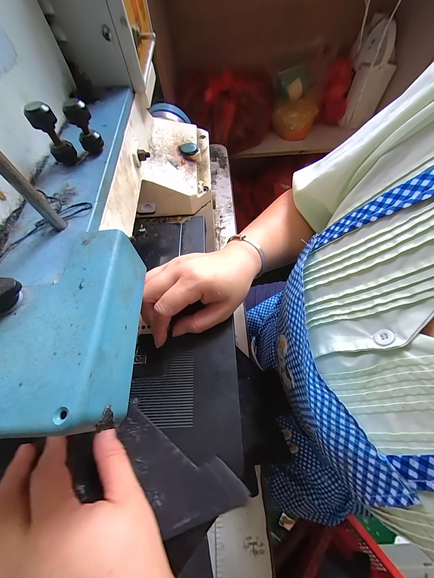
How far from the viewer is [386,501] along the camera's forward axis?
14.7 centimetres

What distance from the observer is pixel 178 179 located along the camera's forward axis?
290 millimetres

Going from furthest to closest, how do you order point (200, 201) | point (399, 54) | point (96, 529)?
point (399, 54)
point (200, 201)
point (96, 529)

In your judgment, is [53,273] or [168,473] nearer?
[53,273]

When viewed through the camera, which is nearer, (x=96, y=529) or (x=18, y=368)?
(x=18, y=368)

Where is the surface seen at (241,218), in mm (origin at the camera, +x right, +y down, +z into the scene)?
(130, -379, 1156)

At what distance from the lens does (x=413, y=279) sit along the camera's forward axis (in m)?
0.151

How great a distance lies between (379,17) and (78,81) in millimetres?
1166

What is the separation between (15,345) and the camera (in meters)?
0.105

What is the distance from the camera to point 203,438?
0.182 meters

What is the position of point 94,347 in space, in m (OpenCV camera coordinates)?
(-0.059, 0.028, 0.103)

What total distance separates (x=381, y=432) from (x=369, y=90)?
1.160m

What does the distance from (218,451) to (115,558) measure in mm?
83

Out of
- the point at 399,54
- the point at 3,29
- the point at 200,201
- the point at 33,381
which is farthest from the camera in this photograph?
the point at 399,54

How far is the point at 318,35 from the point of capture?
2.605ft

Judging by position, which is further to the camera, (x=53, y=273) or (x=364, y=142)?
(x=364, y=142)

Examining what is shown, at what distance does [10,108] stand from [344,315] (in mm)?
304

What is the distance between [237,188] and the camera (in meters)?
1.049

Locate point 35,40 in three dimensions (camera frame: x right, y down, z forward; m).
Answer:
(-0.154, -0.211, 0.181)

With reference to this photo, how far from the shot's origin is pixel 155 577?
121mm

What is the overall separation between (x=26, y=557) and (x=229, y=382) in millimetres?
154

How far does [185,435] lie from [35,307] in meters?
0.151

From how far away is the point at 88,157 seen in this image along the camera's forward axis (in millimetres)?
183
